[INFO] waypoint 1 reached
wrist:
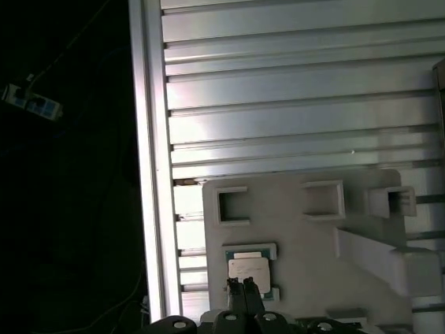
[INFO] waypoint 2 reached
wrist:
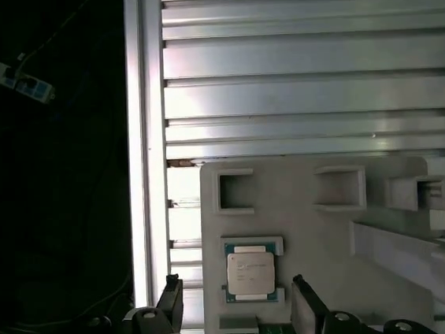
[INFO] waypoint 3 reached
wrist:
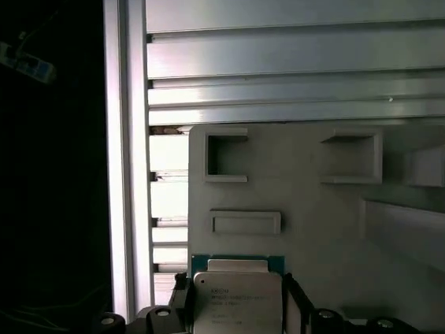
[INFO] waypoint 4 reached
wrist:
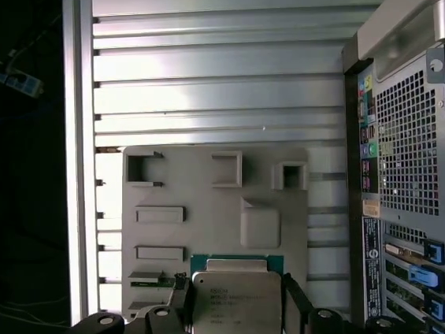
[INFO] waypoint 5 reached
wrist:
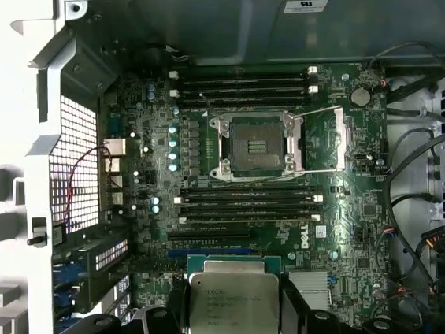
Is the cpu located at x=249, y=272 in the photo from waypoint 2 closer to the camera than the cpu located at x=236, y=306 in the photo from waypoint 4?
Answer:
no
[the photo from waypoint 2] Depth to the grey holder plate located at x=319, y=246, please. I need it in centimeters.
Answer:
29.5 cm
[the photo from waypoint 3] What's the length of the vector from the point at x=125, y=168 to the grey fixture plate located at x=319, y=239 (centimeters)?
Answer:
17.4 cm
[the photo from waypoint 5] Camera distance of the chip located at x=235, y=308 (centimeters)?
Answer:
14.1 cm
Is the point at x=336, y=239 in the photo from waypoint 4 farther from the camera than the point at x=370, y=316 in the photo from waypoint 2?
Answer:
yes
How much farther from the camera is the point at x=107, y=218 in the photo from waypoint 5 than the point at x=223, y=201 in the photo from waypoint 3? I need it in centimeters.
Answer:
6.1 cm
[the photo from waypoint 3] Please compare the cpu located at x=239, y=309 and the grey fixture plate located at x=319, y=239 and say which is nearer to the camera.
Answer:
the cpu
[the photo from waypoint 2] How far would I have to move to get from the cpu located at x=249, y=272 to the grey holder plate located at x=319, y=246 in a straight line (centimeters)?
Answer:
7.2 cm
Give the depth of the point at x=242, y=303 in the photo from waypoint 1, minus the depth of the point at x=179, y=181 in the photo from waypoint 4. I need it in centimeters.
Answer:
-23.3 cm
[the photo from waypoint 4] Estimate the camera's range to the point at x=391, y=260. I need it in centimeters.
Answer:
32.3 cm
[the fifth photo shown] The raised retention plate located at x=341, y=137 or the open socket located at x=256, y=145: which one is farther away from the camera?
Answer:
the open socket
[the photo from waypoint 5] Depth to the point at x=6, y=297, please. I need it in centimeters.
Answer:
33.7 cm
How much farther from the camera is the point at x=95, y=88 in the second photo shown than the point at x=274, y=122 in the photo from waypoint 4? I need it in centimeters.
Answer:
76.5 cm
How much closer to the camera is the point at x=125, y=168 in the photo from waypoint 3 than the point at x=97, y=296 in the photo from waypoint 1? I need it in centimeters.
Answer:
87.9 cm
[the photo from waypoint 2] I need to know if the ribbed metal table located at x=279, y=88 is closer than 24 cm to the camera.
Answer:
no
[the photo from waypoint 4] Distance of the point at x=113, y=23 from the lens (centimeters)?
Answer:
38.4 cm
